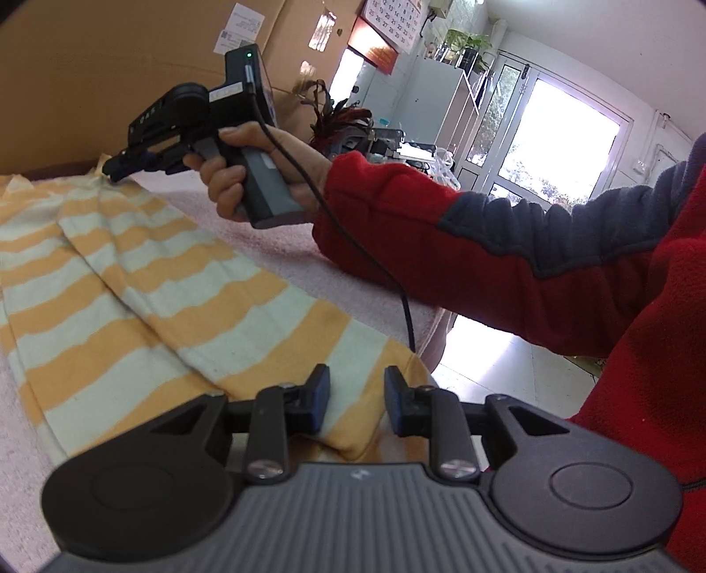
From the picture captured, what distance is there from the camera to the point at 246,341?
0.157 meters

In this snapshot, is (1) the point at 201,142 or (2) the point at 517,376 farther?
(2) the point at 517,376

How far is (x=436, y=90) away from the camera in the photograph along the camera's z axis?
1038 millimetres

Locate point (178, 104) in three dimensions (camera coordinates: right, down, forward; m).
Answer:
(-0.142, -0.144, 0.192)

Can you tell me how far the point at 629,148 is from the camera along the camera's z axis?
4.896 feet

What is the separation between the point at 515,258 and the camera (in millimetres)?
229

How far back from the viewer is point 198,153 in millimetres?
230

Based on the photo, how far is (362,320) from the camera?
0.755 ft

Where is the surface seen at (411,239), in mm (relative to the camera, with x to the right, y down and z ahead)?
(36, -41, 247)

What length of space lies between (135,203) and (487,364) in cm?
159.7

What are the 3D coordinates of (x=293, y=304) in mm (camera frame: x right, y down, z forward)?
(-42, 7, 196)

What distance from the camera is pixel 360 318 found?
0.758 ft

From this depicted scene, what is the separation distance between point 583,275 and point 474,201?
104 mm

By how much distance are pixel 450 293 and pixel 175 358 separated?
203 millimetres

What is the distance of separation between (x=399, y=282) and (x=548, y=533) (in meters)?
0.236

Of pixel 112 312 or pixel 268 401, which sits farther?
pixel 112 312

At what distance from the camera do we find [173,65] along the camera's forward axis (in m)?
0.303

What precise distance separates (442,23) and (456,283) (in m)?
1.348

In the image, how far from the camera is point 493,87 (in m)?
1.845

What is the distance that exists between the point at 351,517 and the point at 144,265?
0.630 ft

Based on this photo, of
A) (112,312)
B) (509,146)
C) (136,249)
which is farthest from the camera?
(509,146)

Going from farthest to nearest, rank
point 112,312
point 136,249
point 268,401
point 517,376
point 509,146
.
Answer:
point 509,146 → point 517,376 → point 136,249 → point 112,312 → point 268,401
